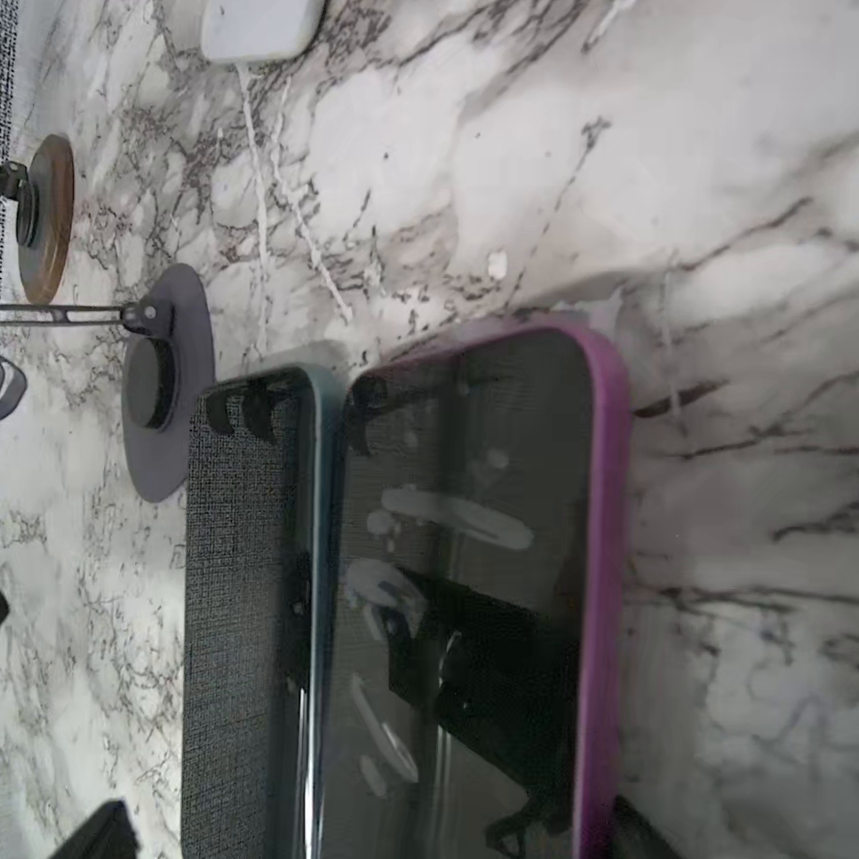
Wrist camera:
Prompt: Sweeping the dark green-edged phone at [258, 633] farther from the purple-cased phone at [471, 633]: fingers go on which side of the dark green-edged phone at [258, 633], left or right, in the camera view?
A. right B. left
Response: A

Prompt: If this photo were mirrored by mistake, on which side of the purple-cased phone at [471, 633] would the dark green-edged phone at [258, 633] appear, right or left?
A. right B. left
Response: A

